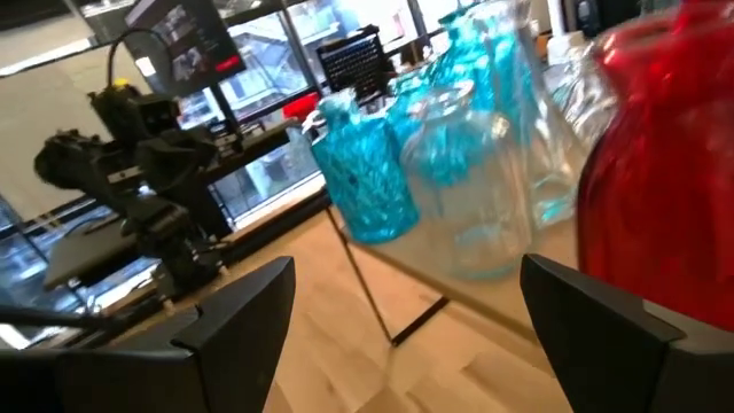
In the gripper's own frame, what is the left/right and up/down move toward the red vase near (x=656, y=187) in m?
right 0.073, up 0.022
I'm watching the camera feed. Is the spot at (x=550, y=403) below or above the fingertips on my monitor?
below
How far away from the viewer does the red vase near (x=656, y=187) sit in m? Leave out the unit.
0.109
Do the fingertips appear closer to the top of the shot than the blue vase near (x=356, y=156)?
no
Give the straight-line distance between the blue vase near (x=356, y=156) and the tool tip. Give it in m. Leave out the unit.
0.163
